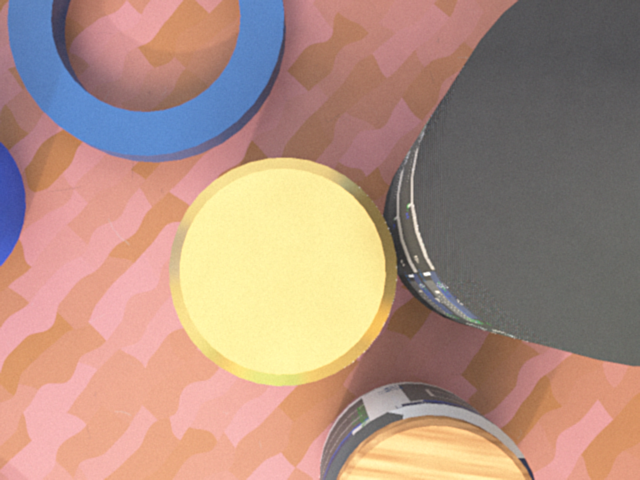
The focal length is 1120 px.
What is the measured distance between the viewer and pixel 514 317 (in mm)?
241

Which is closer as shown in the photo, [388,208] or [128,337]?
[388,208]

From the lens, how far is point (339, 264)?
359mm

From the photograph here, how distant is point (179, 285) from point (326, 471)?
84mm

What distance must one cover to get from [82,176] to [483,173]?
0.280m

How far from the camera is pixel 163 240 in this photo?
18.47 inches

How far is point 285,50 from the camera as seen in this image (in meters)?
0.472

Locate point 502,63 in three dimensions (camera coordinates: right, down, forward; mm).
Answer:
(37, -36, 226)

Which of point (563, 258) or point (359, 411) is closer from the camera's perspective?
point (563, 258)

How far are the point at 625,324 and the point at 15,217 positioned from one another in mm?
300

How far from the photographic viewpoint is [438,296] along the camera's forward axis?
36.0 centimetres

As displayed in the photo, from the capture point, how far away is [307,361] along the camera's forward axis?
1.172ft

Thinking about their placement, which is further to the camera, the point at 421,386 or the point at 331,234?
the point at 421,386

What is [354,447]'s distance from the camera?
371 millimetres

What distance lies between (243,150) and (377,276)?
5.22 inches

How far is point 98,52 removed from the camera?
0.473 m

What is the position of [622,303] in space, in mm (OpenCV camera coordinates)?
(58, 12, 214)

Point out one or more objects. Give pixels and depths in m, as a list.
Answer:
- can [283,271]: 0.359 m
